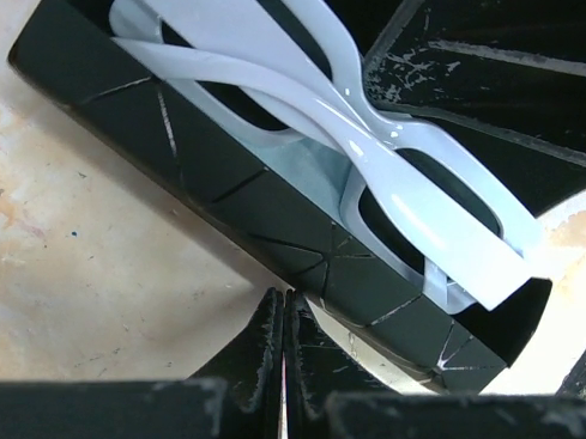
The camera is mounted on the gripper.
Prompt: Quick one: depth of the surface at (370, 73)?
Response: About 5.2 inches from the camera.

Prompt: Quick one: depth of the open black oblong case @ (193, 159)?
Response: About 4.5 inches from the camera.

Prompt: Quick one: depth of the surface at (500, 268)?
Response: About 5.5 inches from the camera.

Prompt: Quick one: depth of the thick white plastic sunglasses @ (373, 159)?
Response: About 5.0 inches from the camera.

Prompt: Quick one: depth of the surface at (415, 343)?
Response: About 5.3 inches from the camera.

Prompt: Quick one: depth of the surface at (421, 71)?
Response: About 4.9 inches from the camera.

